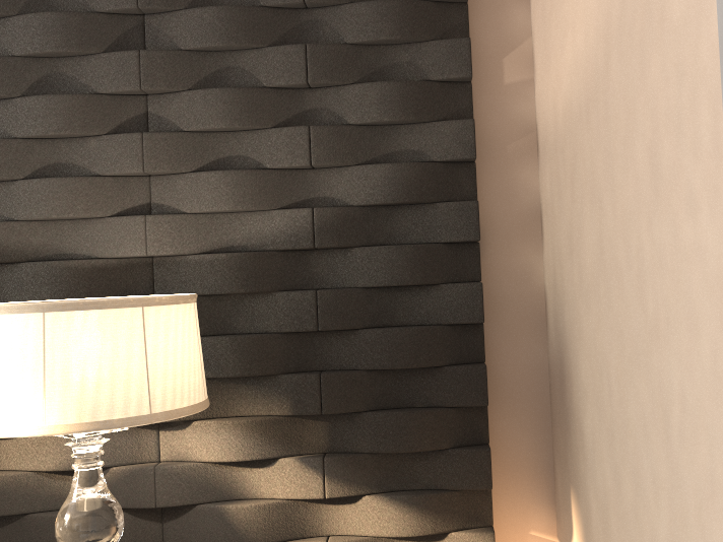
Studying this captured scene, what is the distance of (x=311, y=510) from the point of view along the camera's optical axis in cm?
221

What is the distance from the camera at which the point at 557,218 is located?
1.89m

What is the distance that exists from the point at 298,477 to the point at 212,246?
0.59m

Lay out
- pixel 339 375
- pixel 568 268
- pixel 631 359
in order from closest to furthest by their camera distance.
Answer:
pixel 631 359 → pixel 568 268 → pixel 339 375

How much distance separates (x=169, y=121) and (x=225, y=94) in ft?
0.53

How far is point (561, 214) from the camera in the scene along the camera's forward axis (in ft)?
6.03

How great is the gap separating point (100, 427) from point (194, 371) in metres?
0.22

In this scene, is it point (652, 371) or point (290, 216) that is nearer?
point (652, 371)

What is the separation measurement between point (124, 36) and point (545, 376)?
1336 mm

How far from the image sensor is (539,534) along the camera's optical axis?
87.3 inches

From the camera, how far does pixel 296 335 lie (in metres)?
2.21

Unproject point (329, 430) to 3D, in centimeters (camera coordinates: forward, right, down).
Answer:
(221, -8, 39)

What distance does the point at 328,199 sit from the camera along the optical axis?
2.21 m

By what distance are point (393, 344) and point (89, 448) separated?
712 mm

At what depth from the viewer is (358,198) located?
2.18 m

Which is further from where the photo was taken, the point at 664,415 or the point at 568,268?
the point at 568,268

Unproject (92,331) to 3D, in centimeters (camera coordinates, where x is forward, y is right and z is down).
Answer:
(162, -46, 10)

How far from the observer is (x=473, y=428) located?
2.18 metres

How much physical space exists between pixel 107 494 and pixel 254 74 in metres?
1.02

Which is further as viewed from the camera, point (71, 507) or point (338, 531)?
point (338, 531)

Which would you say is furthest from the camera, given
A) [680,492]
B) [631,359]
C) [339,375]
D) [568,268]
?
[339,375]

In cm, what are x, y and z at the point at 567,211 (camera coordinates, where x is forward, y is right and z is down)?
(174, 41, -12)

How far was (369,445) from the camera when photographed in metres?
2.18
